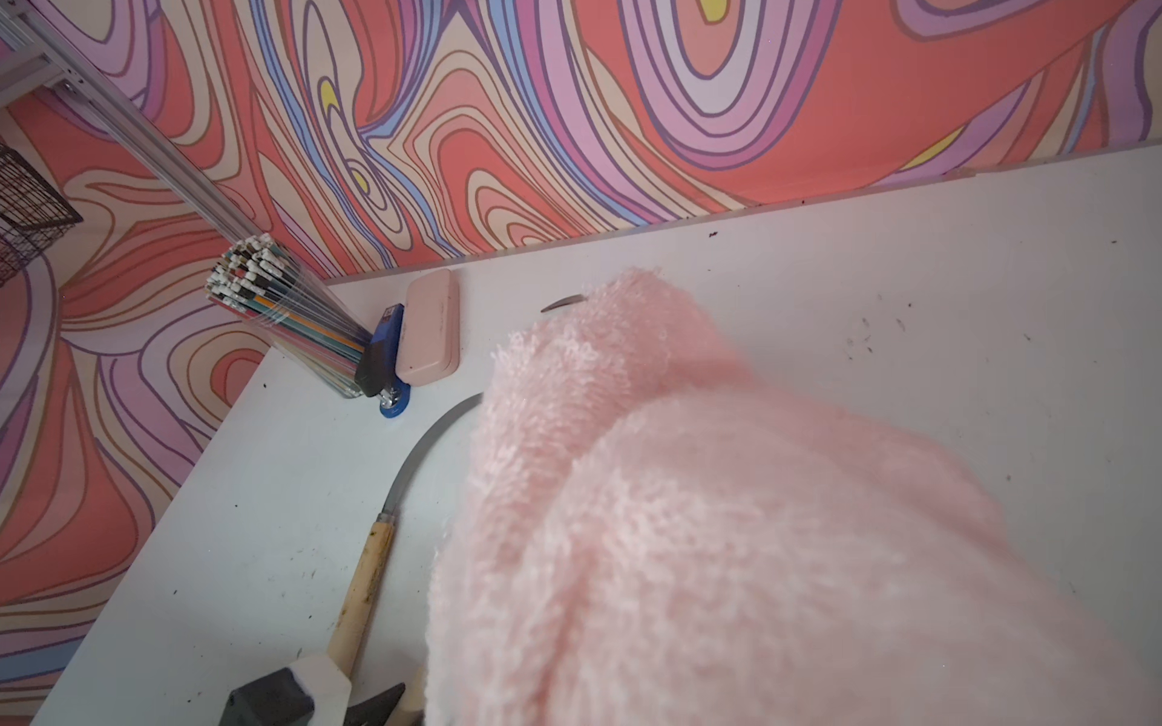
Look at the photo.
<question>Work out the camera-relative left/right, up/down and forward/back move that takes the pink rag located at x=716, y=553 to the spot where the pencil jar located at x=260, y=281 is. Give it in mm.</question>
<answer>312 left, 95 up, 351 forward</answer>
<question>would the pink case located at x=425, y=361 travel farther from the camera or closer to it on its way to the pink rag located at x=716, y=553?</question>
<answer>closer</answer>
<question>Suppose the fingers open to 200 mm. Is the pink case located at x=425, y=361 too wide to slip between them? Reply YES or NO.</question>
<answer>NO</answer>
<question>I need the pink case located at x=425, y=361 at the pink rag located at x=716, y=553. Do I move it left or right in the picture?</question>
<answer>right</answer>
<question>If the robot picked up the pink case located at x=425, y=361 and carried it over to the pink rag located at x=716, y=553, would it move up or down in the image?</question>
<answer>down</answer>
